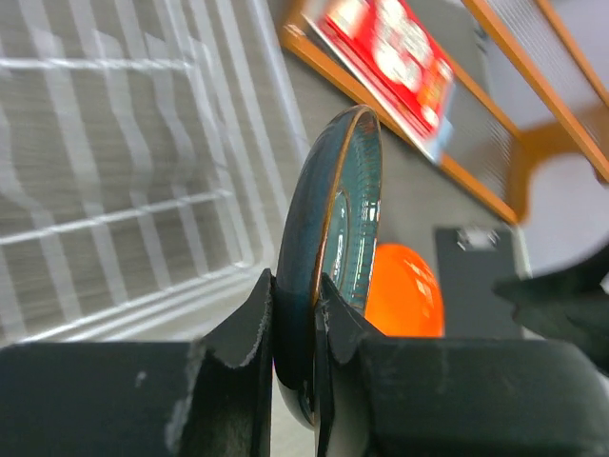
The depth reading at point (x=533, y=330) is 284 millimetres.
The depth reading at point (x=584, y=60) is 503 millimetres.
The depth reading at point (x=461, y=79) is 583 millimetres.
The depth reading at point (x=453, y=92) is 574 millimetres.
